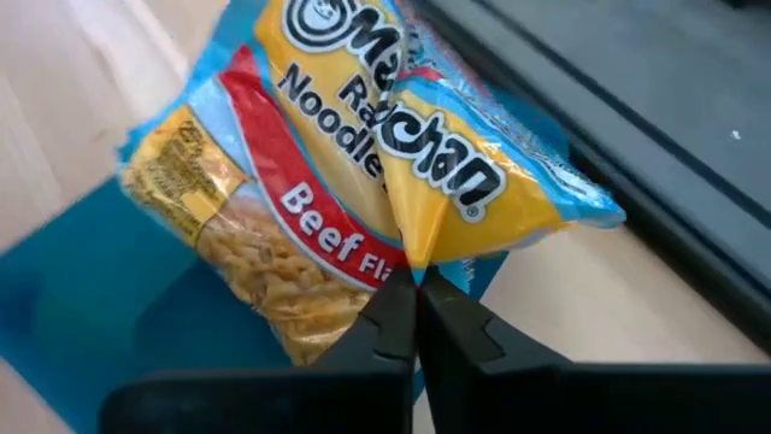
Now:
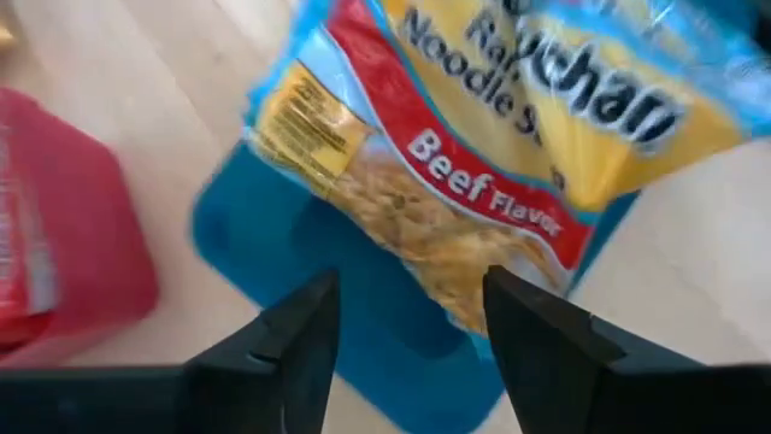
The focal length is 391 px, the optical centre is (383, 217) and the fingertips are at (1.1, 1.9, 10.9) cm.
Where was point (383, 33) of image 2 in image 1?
[267, 86]
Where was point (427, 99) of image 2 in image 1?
[302, 152]
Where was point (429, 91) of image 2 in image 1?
[305, 144]
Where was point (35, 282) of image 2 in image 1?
out of view
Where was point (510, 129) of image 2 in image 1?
[378, 190]
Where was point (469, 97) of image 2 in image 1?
[341, 154]
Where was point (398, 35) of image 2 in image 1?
[279, 89]
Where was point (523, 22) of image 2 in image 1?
[388, 94]
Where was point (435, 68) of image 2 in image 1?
[311, 123]
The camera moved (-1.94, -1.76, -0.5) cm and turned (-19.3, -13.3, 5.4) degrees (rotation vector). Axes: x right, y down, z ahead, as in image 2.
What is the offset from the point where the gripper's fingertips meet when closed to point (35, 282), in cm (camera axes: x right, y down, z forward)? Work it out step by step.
In image 1: out of view, so can't triangulate
Depth: about 13.6 cm
Right of the camera: about -12.3 cm
Down from the camera: about 2.3 cm
Offset = (right, down, depth) - fingertips = (-12.3, 2.3, 13.6) - (1.1, 1.9, 10.9) = (-13.4, 0.4, 2.7) cm
Between the fingers? no
